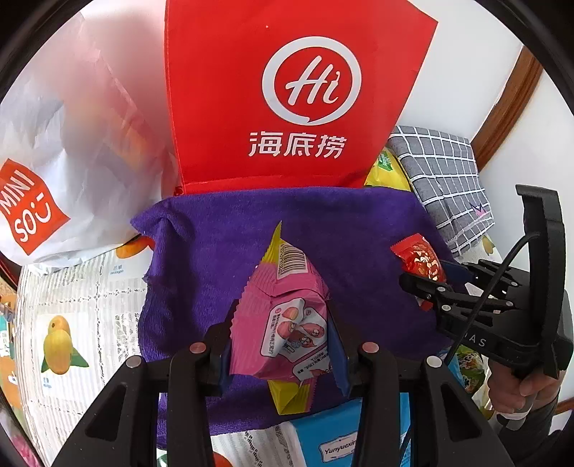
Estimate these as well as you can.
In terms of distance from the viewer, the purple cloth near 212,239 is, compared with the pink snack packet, farther.
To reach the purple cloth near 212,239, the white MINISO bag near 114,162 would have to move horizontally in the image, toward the right.
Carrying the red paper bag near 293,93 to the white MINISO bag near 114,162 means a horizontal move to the left in the frame.
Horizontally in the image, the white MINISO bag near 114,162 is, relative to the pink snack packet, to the left.
